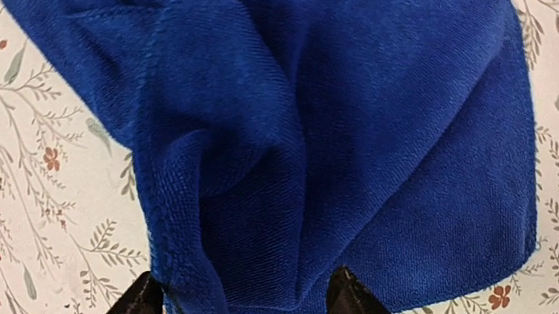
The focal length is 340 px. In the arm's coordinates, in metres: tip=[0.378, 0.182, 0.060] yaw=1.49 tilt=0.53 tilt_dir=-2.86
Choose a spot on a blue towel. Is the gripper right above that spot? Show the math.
Blue towel: at (304, 64)
Where the gripper would land: (263, 248)
Error right in the picture ≈ 0.017 m
Error up in the picture ≈ 0.075 m
Picture right, in the arm's axes = (cos(yaw), sin(yaw)) = (cos(1.49), sin(1.49)) = (0.081, 0.997)
Picture up, in the arm's axes = (-sin(yaw), cos(yaw)) = (-0.997, 0.081)
Move = error right × picture right + error up × picture up = 0.017 × (0.081, 0.997) + 0.075 × (-0.997, 0.081) = (-0.073, 0.023) m
Goal = tip + move = (0.378, 0.182) + (-0.073, 0.023) = (0.305, 0.205) m
Length of the move = √((-0.073)² + 0.023²) = 0.077 m
Lined up (within 0.02 m)? 0.077 ≥ 0.02, so no
